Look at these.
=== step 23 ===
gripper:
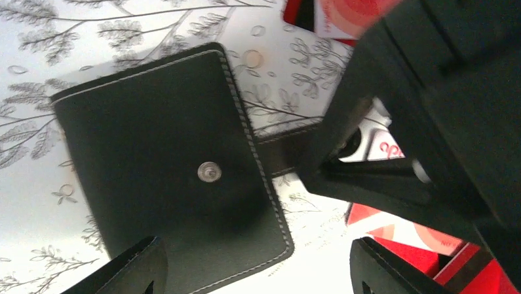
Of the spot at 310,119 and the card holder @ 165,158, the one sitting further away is the spot at 310,119.
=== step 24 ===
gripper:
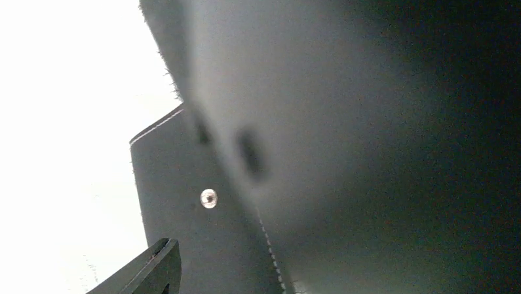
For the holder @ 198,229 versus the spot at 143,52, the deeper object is the spot at 143,52.
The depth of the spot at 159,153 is 16 cm.
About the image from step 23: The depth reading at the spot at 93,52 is 13 cm.
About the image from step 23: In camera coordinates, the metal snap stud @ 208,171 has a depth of 12 cm.
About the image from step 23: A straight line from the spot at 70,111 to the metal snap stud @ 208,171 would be 6 cm long.
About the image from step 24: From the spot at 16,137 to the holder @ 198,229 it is 29 cm.
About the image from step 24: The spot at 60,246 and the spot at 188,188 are 17 cm apart.
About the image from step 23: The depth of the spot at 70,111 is 12 cm.
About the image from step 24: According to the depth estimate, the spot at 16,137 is 30 cm from the camera.
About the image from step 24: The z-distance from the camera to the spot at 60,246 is 23 cm.
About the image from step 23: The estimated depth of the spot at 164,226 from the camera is 12 cm.
